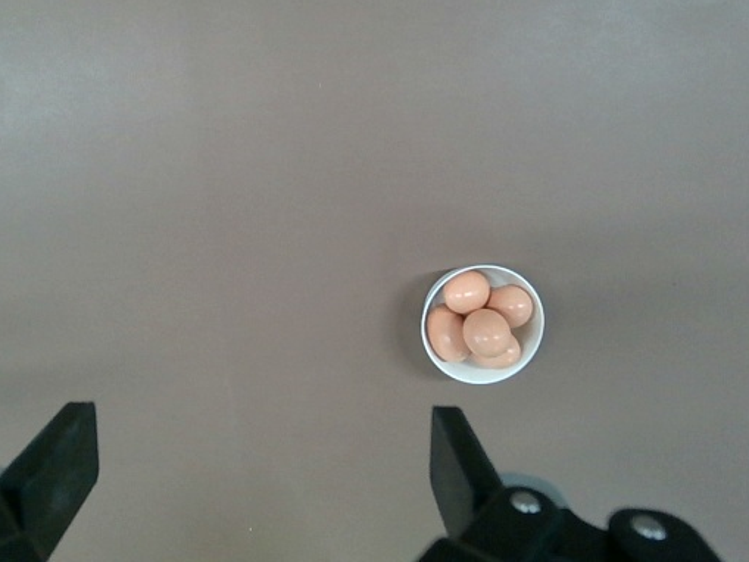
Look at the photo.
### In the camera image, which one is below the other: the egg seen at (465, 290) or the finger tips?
The finger tips

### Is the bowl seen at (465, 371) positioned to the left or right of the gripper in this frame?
Right

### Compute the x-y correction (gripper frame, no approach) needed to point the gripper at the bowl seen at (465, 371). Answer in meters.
Right 0.169 m; down 0.140 m

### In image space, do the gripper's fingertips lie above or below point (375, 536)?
Above

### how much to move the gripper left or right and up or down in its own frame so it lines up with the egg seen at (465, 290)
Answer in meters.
Right 0.164 m; down 0.058 m

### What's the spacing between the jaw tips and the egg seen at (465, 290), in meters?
0.406 m

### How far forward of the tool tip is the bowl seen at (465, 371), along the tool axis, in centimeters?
37.2 cm

